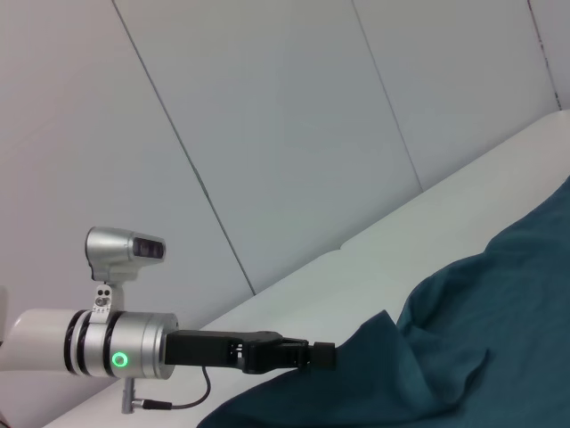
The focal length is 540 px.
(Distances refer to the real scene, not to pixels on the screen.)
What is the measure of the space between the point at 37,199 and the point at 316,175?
436 millimetres

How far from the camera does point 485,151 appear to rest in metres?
1.083

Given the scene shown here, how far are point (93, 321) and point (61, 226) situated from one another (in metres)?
0.359

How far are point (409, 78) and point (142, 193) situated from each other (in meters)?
0.523

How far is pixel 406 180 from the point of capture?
101.3 cm

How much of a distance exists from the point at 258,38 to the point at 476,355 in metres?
0.606

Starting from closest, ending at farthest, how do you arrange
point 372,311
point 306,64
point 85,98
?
point 372,311, point 85,98, point 306,64

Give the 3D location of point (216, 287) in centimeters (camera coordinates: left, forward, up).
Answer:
(11.8, 87.3, -11.5)

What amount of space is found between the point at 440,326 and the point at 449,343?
3.7 cm

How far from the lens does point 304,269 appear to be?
35.06 inches

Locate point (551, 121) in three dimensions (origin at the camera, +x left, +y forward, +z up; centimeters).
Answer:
(-51.4, 107.0, 18.6)

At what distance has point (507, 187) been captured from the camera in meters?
0.836

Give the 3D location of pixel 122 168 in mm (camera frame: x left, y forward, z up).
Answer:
(247, 800, 72)

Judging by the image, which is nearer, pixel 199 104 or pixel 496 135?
pixel 199 104

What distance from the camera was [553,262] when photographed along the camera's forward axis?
0.560 metres

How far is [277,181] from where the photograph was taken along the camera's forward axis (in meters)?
0.902

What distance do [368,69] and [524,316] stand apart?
58.4 cm

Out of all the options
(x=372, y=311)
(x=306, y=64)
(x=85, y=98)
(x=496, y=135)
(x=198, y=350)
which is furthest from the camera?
(x=496, y=135)

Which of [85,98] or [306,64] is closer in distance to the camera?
[85,98]

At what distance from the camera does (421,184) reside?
102.9 centimetres

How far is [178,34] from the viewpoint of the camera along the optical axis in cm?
81.6

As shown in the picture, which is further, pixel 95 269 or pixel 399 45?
pixel 399 45

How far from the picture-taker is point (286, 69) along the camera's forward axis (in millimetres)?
893
